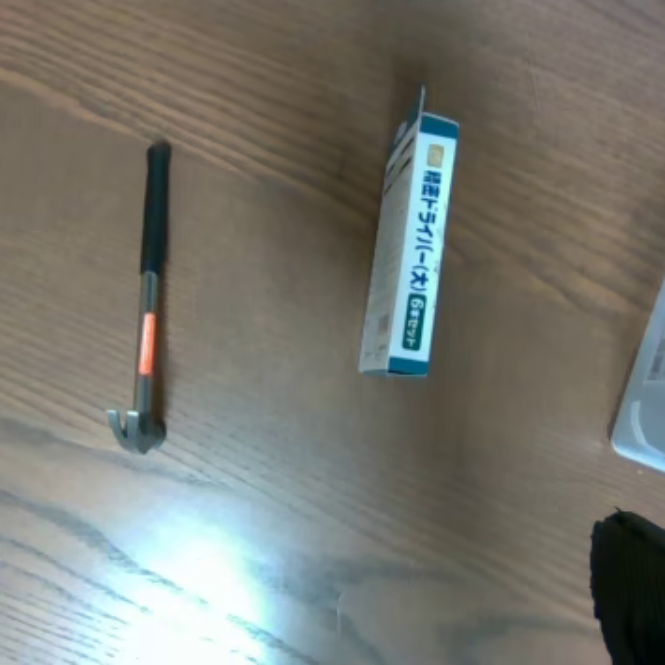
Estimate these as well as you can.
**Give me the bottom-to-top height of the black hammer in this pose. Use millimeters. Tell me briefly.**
It's 61 mm tall.

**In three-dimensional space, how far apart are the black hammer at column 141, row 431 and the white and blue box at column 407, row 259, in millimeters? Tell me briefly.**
approx 163 mm

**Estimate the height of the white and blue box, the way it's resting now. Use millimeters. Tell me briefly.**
It's 78 mm tall.

